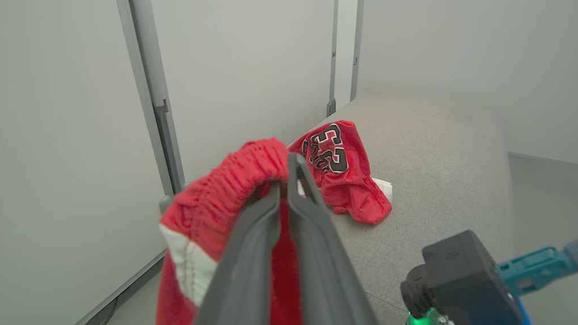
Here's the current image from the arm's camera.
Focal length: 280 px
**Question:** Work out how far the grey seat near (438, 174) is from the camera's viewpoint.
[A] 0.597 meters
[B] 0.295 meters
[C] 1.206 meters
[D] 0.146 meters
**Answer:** [A] 0.597 meters

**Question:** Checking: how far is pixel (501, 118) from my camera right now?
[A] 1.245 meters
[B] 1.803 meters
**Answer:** [A] 1.245 meters

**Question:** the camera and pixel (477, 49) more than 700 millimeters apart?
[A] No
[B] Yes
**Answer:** [B] Yes

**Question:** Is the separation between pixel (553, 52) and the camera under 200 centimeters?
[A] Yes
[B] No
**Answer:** [A] Yes

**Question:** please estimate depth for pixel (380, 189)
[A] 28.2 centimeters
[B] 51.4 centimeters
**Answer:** [B] 51.4 centimeters

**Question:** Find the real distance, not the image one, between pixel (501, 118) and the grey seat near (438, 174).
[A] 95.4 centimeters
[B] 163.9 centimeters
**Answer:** [A] 95.4 centimeters

